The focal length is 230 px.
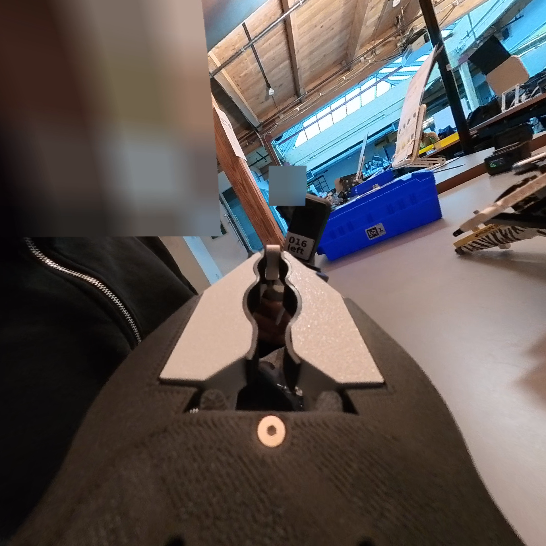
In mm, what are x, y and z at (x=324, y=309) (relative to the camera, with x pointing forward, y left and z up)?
(88, -20, -14)

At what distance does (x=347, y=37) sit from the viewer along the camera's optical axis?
4.536m

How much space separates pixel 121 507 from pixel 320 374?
0.049 metres

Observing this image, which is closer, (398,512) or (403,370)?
(398,512)

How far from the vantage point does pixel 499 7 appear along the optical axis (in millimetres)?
4316

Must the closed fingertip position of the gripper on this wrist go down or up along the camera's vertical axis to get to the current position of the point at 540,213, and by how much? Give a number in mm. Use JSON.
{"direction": "up", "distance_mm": 39}

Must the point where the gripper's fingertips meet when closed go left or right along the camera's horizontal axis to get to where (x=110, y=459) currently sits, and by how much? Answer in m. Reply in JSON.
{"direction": "left", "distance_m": 0.035}

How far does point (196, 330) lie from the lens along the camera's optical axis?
7.9 centimetres

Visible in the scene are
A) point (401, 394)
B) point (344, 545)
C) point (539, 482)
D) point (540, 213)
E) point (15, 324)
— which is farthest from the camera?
point (540, 213)

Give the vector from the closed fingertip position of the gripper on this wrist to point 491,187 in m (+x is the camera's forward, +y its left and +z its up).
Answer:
(0.379, -0.506, 0.183)

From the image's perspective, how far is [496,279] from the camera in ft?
0.793

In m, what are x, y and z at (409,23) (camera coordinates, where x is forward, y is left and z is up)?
(4.461, -2.661, 4.859)

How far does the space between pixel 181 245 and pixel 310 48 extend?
4.419m

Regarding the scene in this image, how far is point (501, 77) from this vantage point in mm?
1957

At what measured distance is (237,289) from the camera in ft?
0.324

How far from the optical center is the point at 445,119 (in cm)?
476.0

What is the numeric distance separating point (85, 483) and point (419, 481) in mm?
65

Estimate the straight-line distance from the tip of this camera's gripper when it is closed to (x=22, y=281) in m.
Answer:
0.183

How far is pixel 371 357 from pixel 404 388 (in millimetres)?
11

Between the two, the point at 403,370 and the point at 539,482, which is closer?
the point at 403,370

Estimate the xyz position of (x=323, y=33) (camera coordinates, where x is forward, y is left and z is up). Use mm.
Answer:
(4101, -909, 4279)

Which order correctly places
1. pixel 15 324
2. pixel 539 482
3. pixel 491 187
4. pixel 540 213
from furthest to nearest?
pixel 491 187, pixel 540 213, pixel 15 324, pixel 539 482

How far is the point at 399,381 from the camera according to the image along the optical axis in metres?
0.064

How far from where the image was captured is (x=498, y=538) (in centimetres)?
4.0

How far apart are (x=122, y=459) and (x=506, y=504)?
0.530ft

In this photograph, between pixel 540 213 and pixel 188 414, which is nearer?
pixel 188 414

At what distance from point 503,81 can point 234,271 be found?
3.176 metres
